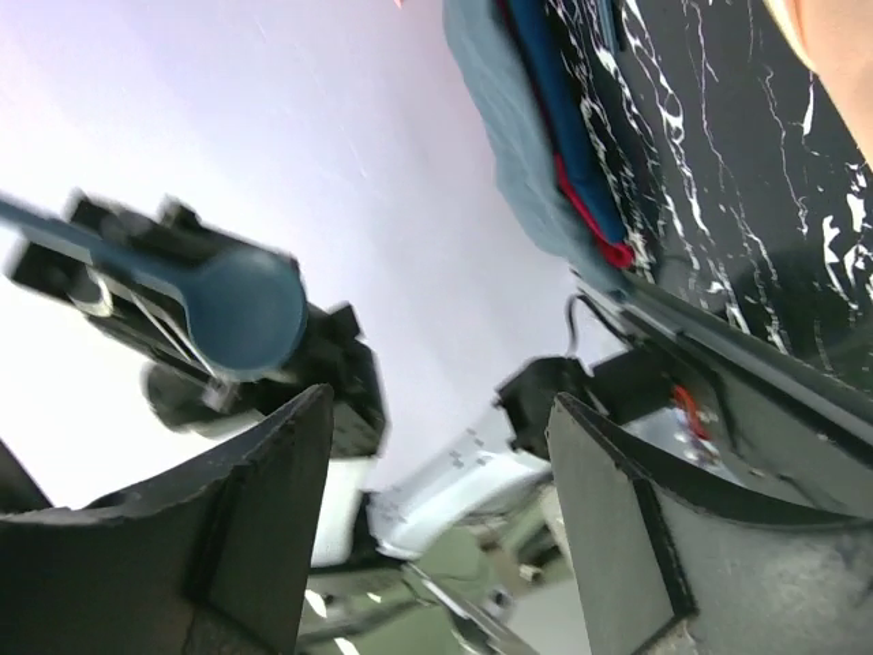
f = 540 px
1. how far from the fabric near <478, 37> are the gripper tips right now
39.1 centimetres
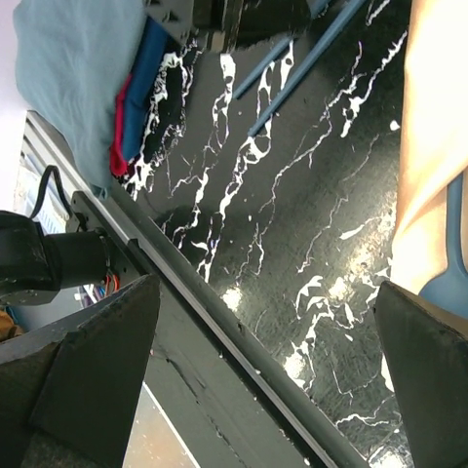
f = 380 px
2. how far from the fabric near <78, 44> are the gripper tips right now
36.6 centimetres
